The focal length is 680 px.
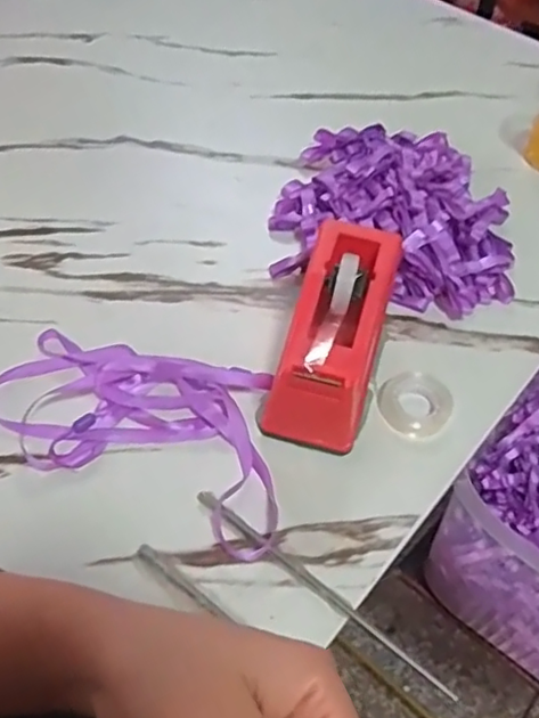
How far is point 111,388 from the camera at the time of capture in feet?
1.50

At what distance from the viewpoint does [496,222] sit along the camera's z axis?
1.962 feet

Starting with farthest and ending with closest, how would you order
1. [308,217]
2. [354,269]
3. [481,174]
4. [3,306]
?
[481,174] → [308,217] → [3,306] → [354,269]

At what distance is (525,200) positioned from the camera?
62.5cm

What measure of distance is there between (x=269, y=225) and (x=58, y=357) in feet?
0.70

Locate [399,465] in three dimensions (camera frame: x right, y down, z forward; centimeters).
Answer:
(8.6, 7.1, 44.6)

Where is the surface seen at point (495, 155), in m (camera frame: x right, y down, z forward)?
(0.215, -0.192, 0.664)

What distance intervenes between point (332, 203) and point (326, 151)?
0.10m

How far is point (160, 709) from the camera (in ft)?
0.71

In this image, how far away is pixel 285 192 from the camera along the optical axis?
0.60 meters

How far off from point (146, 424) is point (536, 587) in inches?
17.88

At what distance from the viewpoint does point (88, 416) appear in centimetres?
44.7

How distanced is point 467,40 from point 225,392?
1.936 feet

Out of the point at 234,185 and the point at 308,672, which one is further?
the point at 234,185

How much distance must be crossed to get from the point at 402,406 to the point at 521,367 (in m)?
0.10

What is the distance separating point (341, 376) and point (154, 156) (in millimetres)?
346

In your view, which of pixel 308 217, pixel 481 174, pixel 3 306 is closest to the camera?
pixel 3 306

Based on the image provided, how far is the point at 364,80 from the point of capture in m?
0.79

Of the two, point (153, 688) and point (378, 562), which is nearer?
point (153, 688)

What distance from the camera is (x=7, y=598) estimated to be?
0.809ft

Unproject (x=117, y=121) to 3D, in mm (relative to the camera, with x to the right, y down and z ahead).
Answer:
(-153, -239, 704)

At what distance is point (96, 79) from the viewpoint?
0.72m

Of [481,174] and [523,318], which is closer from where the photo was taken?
[523,318]
